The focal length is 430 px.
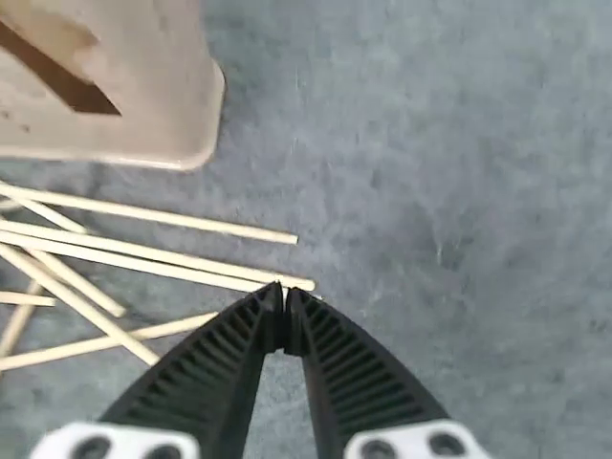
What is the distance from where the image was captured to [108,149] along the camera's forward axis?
0.751ft

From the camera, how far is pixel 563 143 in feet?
0.84

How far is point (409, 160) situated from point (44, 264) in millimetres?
205

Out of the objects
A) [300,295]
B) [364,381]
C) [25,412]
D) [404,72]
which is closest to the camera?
[364,381]

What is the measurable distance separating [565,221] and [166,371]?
23.0cm

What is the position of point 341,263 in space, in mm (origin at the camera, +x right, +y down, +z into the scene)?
(14, 18, 233)

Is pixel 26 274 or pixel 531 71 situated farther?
pixel 531 71

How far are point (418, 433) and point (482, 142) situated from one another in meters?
0.21

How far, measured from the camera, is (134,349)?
0.693ft

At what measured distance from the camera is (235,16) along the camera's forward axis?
0.27 metres

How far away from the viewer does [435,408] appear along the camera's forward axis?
8.5cm

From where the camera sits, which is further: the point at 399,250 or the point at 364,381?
the point at 399,250

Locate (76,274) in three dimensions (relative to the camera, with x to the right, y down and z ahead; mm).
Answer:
(-122, 23, 221)

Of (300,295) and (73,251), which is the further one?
(73,251)

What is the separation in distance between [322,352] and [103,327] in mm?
154

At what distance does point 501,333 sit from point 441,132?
0.12 metres

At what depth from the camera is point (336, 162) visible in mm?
247

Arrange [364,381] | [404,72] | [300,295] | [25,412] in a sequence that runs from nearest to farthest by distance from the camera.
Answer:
[364,381] → [300,295] → [25,412] → [404,72]

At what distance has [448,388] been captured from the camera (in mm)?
220

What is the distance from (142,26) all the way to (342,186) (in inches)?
5.15

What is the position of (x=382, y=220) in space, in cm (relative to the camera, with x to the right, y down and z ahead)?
(3.7, -0.5, 23.8)

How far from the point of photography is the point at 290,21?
0.887ft

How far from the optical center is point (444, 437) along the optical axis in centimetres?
7.6
